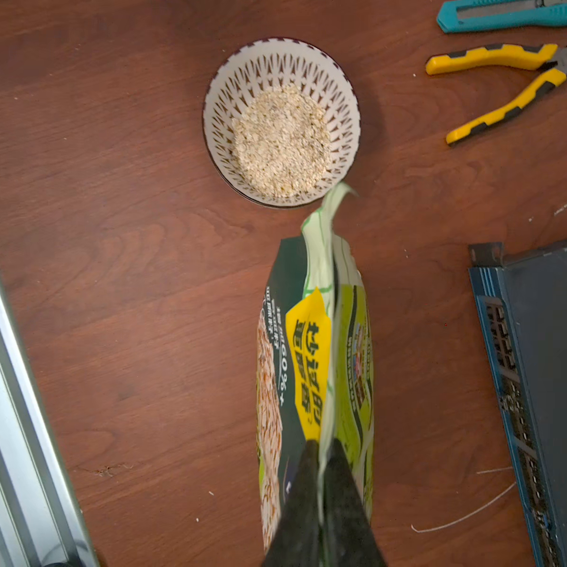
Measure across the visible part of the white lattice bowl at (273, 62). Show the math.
True span: about 12.2 cm
Edges: (208, 150), (354, 94)
Apparent span = sqrt((354 - 208)^2 + (150 - 94)^2) = 156 px
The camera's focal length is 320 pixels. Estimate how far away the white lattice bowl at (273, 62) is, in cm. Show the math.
Distance = focal length * true span / apparent span = 320 * 12.2 / 156 = 25.0 cm
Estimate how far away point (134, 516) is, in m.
0.28
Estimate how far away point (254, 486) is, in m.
0.29
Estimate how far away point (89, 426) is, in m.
0.27
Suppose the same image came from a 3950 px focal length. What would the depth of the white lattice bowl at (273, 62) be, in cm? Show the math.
Distance = focal length * true span / apparent span = 3950 * 12.2 / 156 = 308.9 cm
